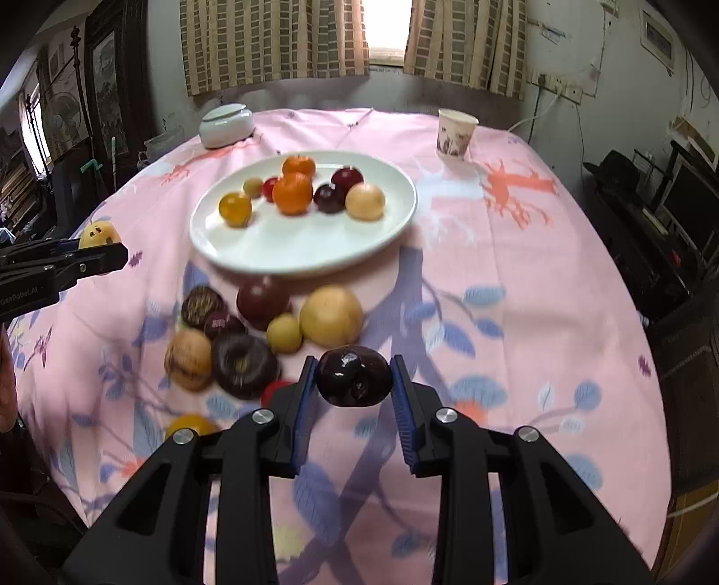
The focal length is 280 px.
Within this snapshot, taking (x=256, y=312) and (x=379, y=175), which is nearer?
(x=256, y=312)

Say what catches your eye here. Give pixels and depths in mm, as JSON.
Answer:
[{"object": "glossy dark-purple plum", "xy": [354, 376], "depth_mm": 103}, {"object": "white oval plate", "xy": [252, 252], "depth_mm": 260}]

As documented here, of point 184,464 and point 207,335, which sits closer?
point 184,464

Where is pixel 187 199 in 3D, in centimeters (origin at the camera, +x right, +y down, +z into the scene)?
(-26.1, -14.7, 35.3)

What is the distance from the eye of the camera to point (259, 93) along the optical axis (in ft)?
3.278

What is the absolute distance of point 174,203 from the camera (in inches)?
13.76

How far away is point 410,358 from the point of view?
0.192 m

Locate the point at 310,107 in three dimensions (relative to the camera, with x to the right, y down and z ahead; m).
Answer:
(-0.205, -0.846, 1.039)

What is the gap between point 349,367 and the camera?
4.04 inches

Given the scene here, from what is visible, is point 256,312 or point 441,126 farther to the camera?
point 441,126

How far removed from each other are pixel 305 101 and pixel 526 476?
136.0cm

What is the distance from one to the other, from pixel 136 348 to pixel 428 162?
470 millimetres

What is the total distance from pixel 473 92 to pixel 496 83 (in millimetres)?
160

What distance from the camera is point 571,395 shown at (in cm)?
15.3

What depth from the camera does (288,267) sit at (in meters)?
0.205

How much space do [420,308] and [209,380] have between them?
0.173 m

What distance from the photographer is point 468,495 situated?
0.044 meters

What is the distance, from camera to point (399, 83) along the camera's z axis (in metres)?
0.882
